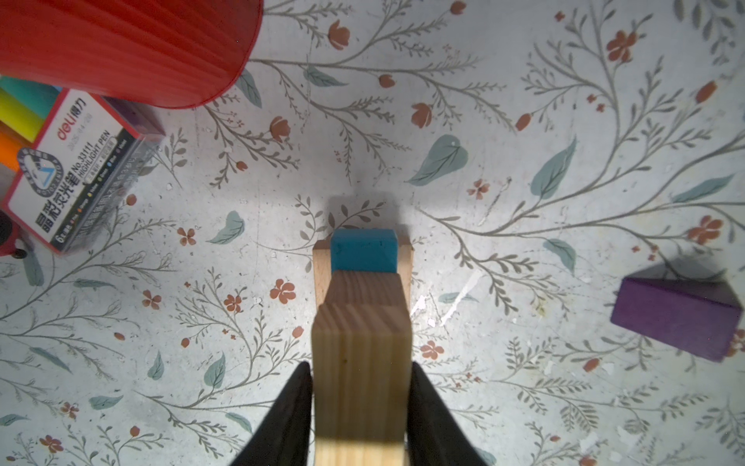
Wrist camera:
[request] Seen from the camera, does the top tan brick near [361, 350] have to move closer or farther to get over to the teal-blue block near [363, 249]?
[reply] Farther.
[request] Is the perpendicular distance from the teal-blue block near [363, 249] to the gripper's pointing axis greater than 50 mm?
[reply] No.
[request] Judging by the image, which way, down or up, should the teal-blue block near [363, 249] go to reach the top tan brick near [361, 350]?
[reply] Down.
